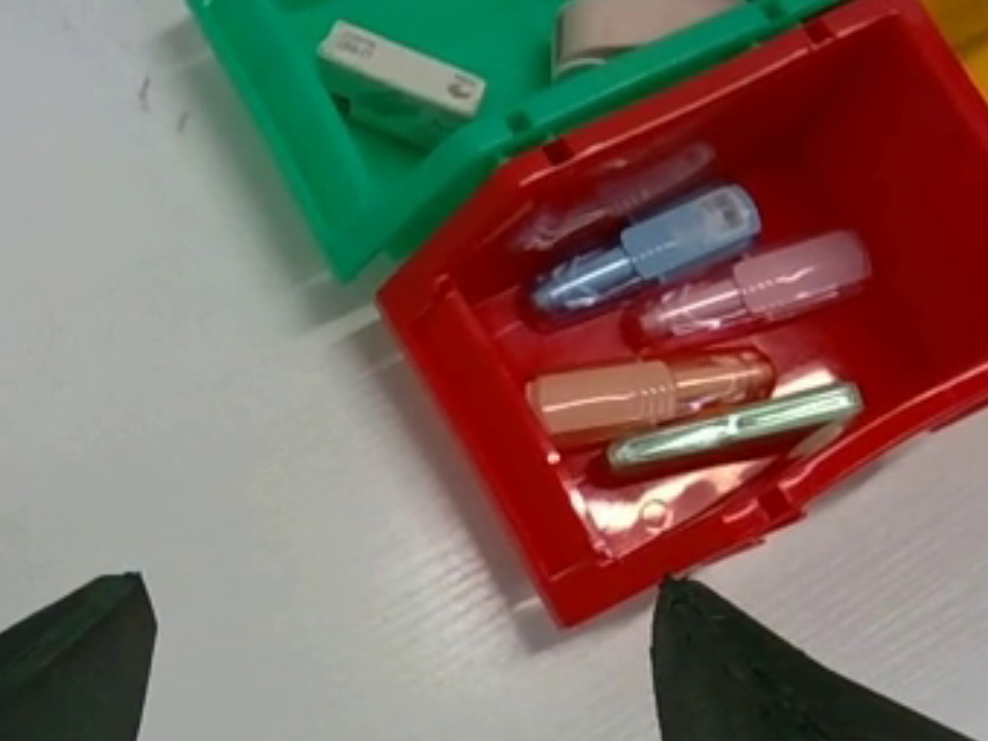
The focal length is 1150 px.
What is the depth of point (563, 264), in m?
0.382
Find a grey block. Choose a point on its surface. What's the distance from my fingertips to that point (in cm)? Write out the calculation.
Where the fingertips would meet: pixel (390, 604), depth ~ 14.9 cm
Grey block: pixel (397, 68), depth ~ 37.1 cm
Ahead = object depth - fingertip depth = 37.1 - 14.9 = 22.2 cm
Right of the fingertips ~ -0.8 cm
Down from the fingertips ~ -14.6 cm
Total distance = sqrt(ahead**2 + right**2 + down**2) = sqrt(22.2**2 + (-0.8)**2 + (-14.6)**2) = 26.6 cm
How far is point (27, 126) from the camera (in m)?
0.386
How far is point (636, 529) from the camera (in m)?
0.373
